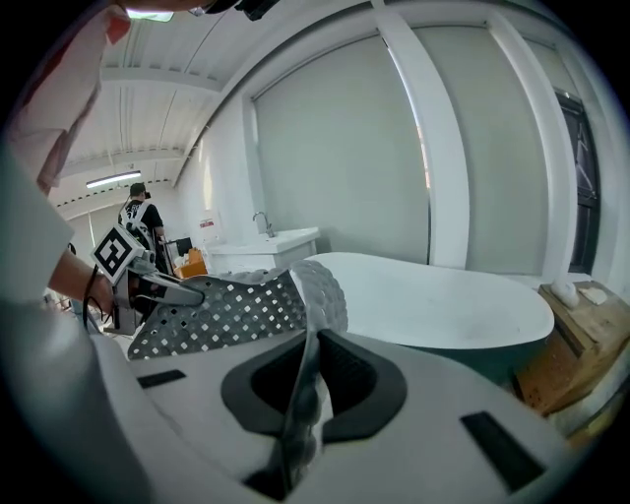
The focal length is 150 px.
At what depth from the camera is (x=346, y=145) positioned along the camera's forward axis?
991mm

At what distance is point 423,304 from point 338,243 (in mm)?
807

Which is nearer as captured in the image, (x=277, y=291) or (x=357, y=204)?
(x=277, y=291)

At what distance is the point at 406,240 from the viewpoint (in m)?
1.00

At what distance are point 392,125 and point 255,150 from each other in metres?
1.41

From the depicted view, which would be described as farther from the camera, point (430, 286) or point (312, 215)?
point (312, 215)

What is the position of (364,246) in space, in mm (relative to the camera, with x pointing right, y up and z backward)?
(376, 74, -1180)

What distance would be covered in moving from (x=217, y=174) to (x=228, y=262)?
1.51m

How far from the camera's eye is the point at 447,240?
0.73 metres

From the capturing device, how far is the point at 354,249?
1.23 m

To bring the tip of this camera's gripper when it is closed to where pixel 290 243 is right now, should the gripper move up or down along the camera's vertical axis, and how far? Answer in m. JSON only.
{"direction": "up", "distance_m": 0.126}

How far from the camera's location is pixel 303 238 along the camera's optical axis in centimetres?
100.9

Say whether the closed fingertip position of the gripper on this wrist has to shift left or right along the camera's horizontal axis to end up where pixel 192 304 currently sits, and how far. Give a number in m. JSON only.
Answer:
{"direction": "left", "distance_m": 0.197}

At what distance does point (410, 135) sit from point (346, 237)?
918 mm

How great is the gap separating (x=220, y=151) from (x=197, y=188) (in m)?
1.19

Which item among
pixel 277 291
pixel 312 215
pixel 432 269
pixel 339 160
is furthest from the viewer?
pixel 312 215

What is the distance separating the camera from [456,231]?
68.8 centimetres

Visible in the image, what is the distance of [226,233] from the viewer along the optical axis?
1.97 m

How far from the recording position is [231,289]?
0.712ft

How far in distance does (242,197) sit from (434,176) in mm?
1782

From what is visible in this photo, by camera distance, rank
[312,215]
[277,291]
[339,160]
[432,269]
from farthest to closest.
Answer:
[312,215]
[339,160]
[432,269]
[277,291]

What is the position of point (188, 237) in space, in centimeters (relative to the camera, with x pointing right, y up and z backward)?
(-357.4, 49.7, -332.2)

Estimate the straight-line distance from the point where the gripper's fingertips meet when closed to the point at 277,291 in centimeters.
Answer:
14.1

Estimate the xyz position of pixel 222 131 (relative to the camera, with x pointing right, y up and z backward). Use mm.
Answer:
(-1272, 1660, -1437)

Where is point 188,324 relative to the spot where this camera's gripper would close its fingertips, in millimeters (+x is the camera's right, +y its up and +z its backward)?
(-205, -59, -78)

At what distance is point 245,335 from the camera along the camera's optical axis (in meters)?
0.20

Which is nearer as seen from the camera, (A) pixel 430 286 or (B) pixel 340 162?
(A) pixel 430 286
